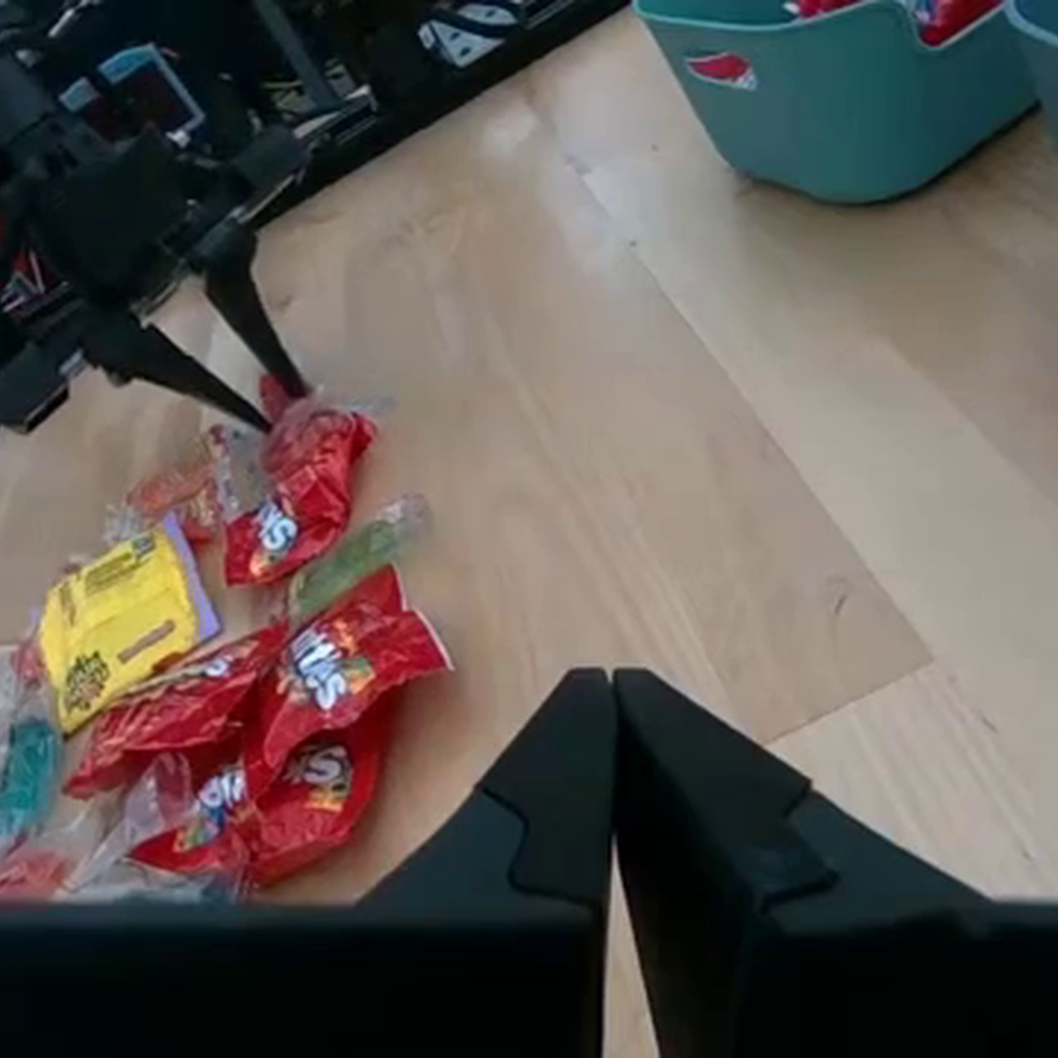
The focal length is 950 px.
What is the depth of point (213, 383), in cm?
43.8
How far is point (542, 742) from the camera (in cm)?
8.4
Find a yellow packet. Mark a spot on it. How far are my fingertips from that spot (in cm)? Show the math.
Where the fingertips would meet: pixel (613, 699), depth ≈ 10.9 cm
Yellow packet: pixel (127, 615), depth ≈ 38.0 cm
Forward = object depth - fingertip depth = 38.0 - 10.9 = 27.1 cm
Right of the fingertips ≈ -16.8 cm
Down from the fingertips ≈ 1.3 cm
Distance = sqrt(forward^2 + right^2 + down^2) = sqrt(27.1^2 + (-16.8)^2 + 1.3^2) = 31.9 cm
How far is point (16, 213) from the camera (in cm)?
38.9
